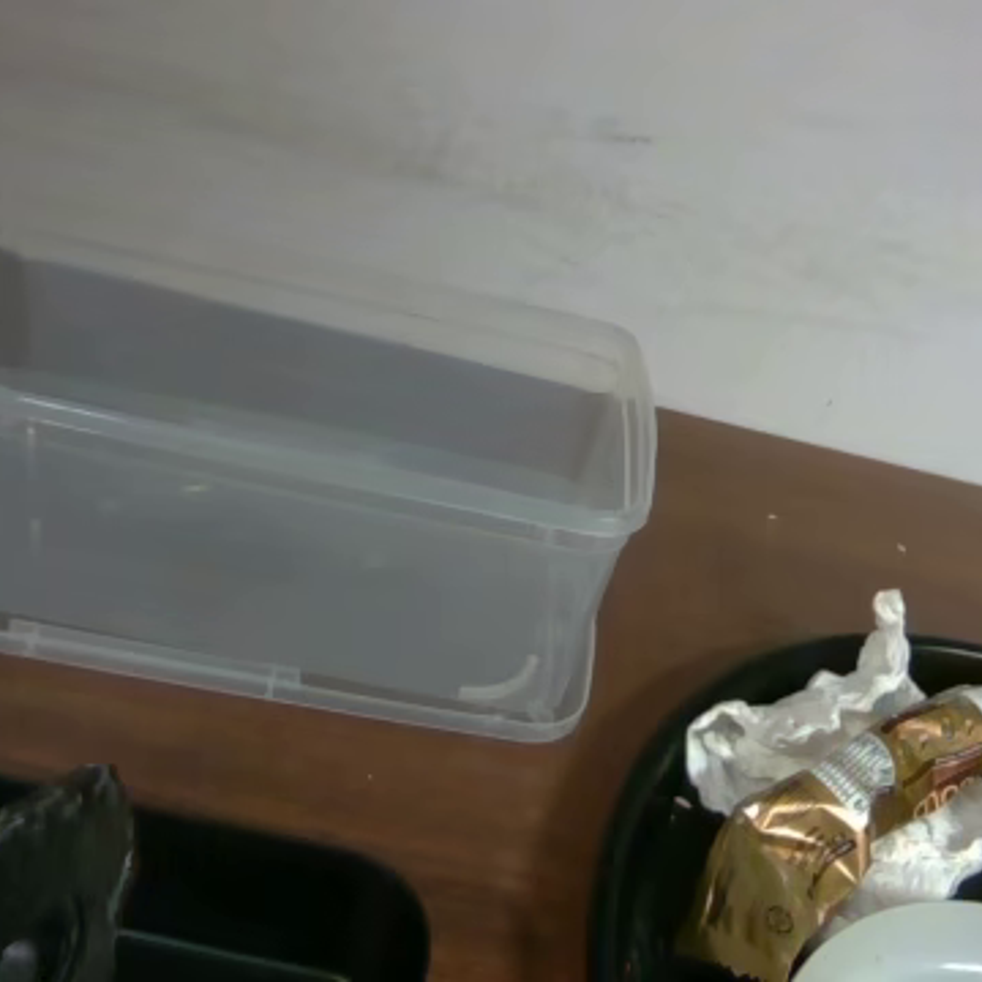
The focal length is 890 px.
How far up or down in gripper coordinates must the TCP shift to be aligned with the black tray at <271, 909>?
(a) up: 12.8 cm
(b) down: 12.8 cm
(b)
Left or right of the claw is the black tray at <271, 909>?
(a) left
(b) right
(a)
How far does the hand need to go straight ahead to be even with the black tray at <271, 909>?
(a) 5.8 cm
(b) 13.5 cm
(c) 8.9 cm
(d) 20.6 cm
(c)
